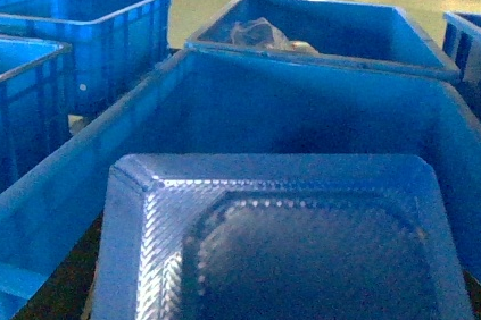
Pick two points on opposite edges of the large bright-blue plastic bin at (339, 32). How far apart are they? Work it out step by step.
Real span ≈ 34.7 cm
Opposite edges: (216, 16), (438, 46)
Span in pixels = √((438 - 216)² + (46 - 16)²) = 224 px
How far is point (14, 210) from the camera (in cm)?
26.3
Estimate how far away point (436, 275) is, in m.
0.06
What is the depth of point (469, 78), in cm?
79.8
